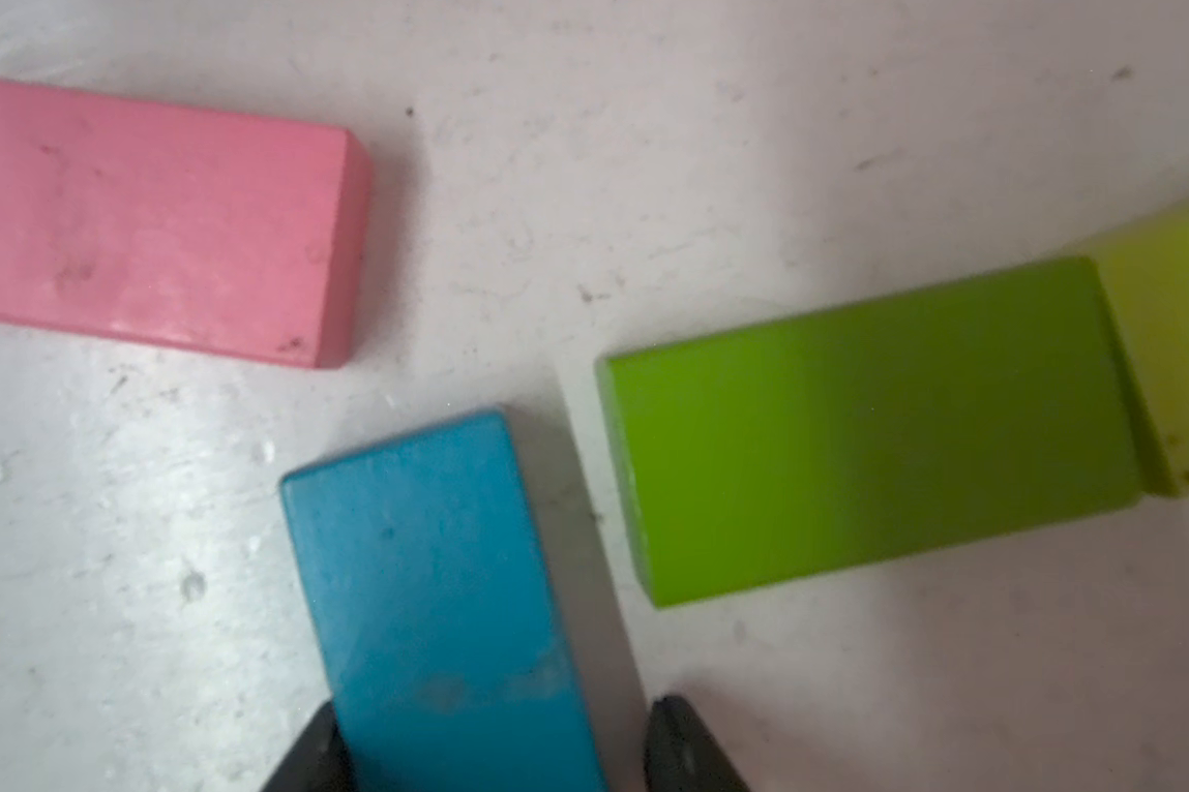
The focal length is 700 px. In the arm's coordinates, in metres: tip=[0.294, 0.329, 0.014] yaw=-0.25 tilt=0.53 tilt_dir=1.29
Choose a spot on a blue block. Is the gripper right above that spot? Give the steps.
Blue block: pixel (454, 634)
Spot straight below the gripper: (516, 737)
Error right in the picture ≈ -0.007 m
Error up in the picture ≈ 0.017 m
Picture right, in the arm's axes = (cos(yaw), sin(yaw)) = (cos(-0.25), sin(-0.25)) = (0.969, -0.247)
Picture up, in the arm's axes = (-sin(yaw), cos(yaw)) = (0.247, 0.969)
Move = error right × picture right + error up × picture up = -0.007 × (0.969, -0.247) + 0.017 × (0.247, 0.969) = (-0.003, 0.018) m
Goal = tip + move = (0.294, 0.329) + (-0.003, 0.018) = (0.291, 0.347) m
Length of the move = √((-0.003)² + 0.018²) = 0.018 m
Lined up (within 0.02 m)? 0.018 < 0.02, so yes
